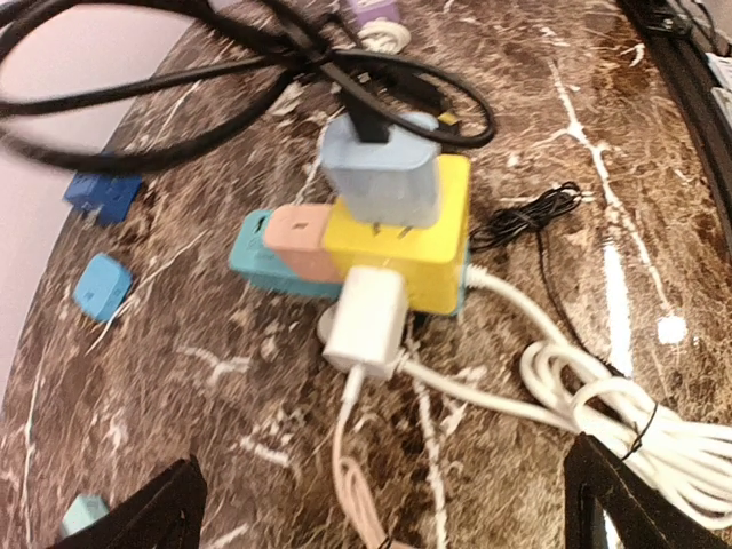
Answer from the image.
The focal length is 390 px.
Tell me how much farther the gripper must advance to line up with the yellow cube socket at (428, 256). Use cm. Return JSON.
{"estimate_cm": 8.6}
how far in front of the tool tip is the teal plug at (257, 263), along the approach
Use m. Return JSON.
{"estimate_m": 0.176}
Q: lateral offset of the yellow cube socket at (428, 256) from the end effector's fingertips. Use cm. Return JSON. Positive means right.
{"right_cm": 2.6}
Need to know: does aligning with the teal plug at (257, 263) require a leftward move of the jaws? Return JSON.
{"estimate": true}
